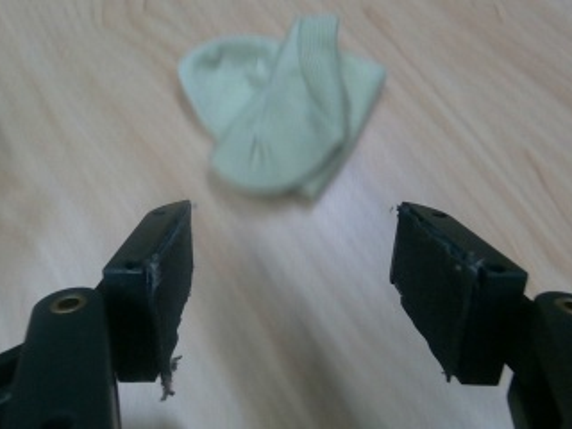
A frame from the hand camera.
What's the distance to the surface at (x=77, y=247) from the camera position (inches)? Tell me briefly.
Somewhere near 6.4 in.
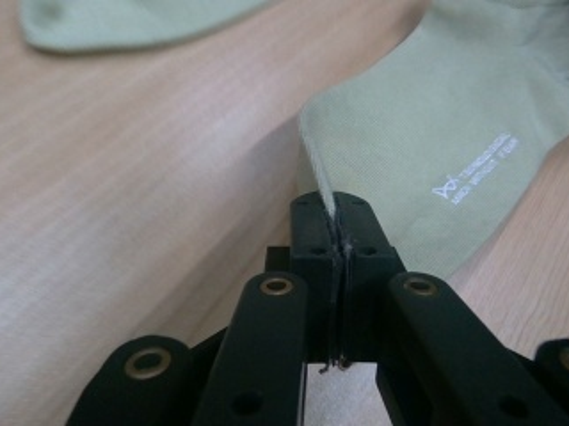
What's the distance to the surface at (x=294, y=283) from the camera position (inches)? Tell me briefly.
Somewhere near 2.9 in.
